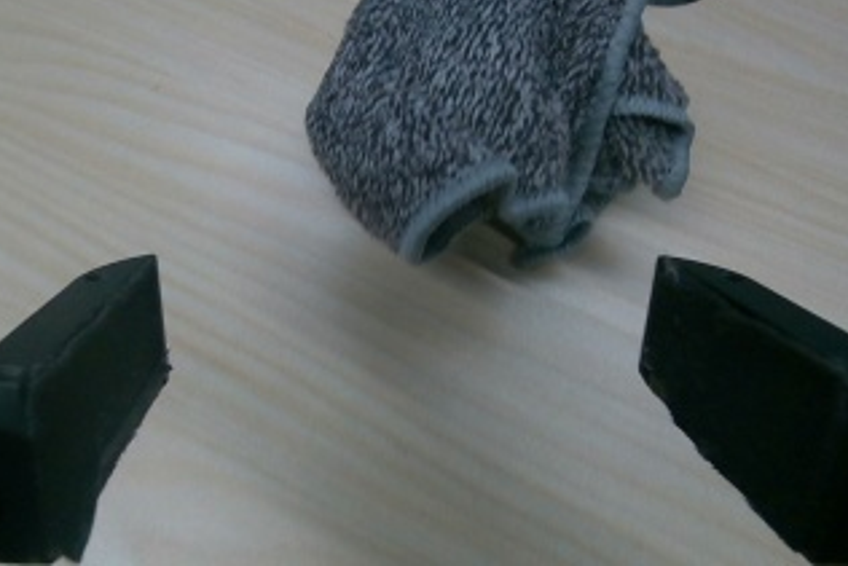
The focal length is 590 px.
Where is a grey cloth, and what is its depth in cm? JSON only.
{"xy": [497, 108], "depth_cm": 13.2}
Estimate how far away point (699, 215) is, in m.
0.19
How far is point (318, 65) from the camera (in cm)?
22.5
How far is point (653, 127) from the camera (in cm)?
14.9
